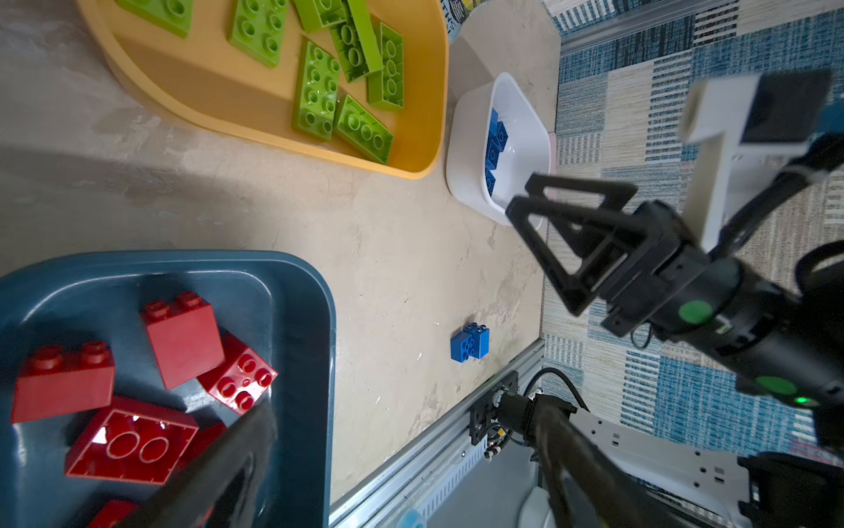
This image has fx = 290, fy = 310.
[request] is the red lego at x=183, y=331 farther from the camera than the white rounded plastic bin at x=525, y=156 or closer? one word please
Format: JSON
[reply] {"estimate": "closer"}
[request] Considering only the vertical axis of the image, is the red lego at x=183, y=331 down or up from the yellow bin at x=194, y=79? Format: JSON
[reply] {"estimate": "down"}
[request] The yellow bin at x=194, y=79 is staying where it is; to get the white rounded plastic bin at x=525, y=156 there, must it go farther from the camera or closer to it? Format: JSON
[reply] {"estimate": "closer"}
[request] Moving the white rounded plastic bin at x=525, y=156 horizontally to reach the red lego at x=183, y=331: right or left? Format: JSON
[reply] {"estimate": "left"}
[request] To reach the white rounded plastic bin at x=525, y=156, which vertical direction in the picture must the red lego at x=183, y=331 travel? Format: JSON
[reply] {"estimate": "up"}
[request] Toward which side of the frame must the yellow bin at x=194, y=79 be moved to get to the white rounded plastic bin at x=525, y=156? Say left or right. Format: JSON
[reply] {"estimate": "right"}
